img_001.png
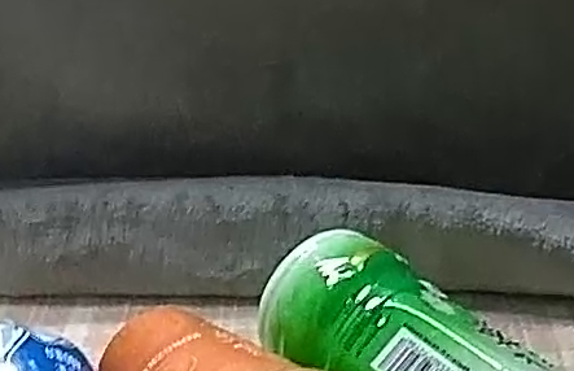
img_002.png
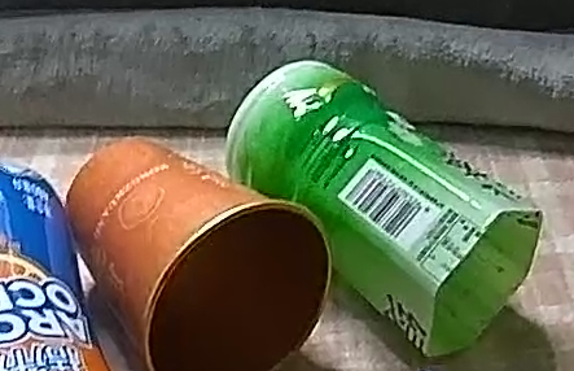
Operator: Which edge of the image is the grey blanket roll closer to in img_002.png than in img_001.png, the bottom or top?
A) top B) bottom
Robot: A
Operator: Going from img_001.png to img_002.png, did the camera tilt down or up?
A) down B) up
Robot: A
